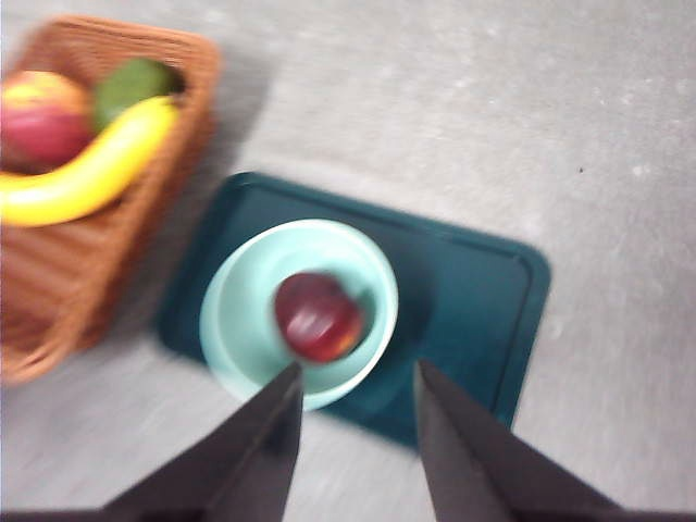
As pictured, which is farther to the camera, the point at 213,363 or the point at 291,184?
the point at 291,184

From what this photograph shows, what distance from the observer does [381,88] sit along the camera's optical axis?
430 mm

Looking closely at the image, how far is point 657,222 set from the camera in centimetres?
34.6

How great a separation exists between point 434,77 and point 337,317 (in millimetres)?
243

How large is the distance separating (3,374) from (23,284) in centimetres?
11.2

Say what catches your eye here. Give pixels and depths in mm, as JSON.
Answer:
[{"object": "plum", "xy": [318, 315], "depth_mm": 298}, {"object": "bowl", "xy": [245, 315], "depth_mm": 333}, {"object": "basket", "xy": [65, 273], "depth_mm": 404}]

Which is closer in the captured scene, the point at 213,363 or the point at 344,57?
the point at 213,363

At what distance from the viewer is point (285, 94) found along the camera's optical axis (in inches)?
17.57

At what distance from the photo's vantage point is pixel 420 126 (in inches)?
16.11

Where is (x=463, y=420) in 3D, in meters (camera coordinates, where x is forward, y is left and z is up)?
(0.090, -0.020, -0.029)

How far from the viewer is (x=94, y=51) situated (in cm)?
43.8

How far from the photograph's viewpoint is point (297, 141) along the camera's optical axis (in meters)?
0.425

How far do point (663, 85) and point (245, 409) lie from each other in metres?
0.424

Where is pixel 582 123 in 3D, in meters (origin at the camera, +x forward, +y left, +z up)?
(0.385, -0.176, 0.106)

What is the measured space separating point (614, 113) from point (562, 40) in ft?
0.272

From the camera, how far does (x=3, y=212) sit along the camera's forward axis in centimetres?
37.5

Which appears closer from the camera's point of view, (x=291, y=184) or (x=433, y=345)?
(x=433, y=345)

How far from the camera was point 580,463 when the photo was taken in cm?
30.1
